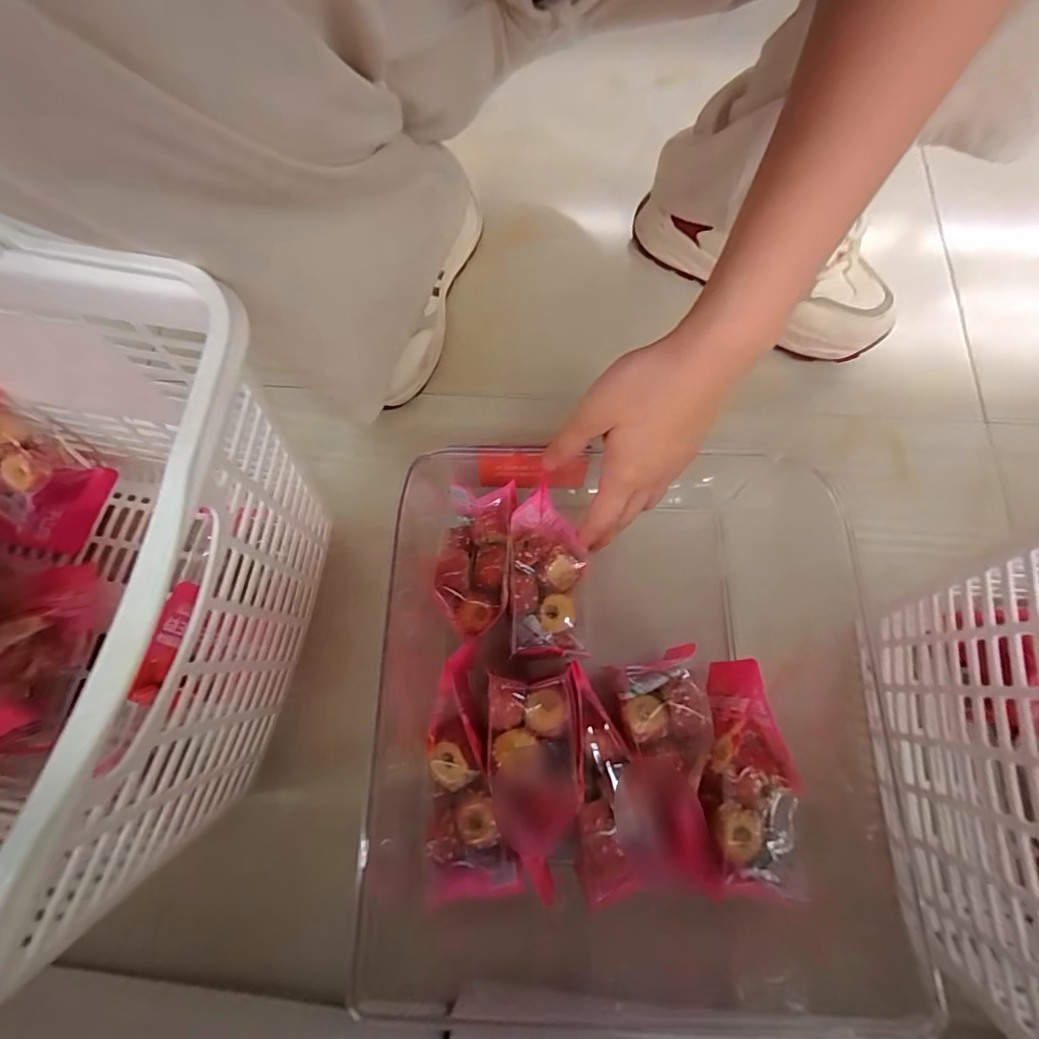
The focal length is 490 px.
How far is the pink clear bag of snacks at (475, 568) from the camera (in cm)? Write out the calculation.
Endpoints: (481, 495), (464, 637)
Actual size ~ 10.3 cm
Size in the image = sqrt((481 - 464)**2 + (637 - 495)**2) = 143 px
Distance = focal length * actual size / size in the image = 490 * 10.3 / 143 = 35.3 cm
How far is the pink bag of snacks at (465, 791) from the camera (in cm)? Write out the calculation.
Endpoints: (458, 647), (485, 899)
Actual size ~ 16.0 cm
Size in the image = sqrt((485 - 458)**2 + (899 - 647)**2) = 253 px
Distance = focal length * actual size / size in the image = 490 * 16.0 / 253 = 31.0 cm
